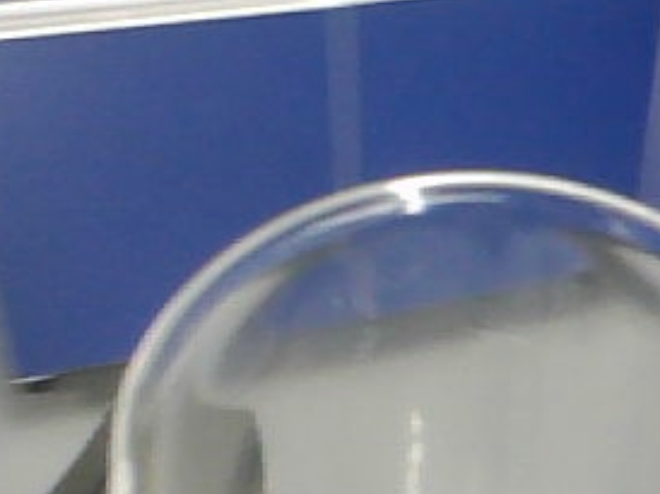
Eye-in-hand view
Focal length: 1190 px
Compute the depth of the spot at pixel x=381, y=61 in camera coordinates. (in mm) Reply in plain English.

In camera coordinates, the spot at pixel x=381, y=61 has a depth of 1203 mm.

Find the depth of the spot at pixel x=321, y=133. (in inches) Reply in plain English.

Seen from the camera, the spot at pixel x=321, y=133 lies at a depth of 48.7 in.

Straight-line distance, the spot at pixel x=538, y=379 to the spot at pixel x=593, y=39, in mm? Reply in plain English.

A string stretched from the spot at pixel x=538, y=379 to the spot at pixel x=593, y=39 would measure 1187 mm.

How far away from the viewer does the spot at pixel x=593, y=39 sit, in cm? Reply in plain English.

The spot at pixel x=593, y=39 sits 125.5 cm from the camera.

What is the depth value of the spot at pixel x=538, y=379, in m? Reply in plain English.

The estimated depth of the spot at pixel x=538, y=379 from the camera is 0.121 m.

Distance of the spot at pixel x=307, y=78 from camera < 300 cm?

Yes.

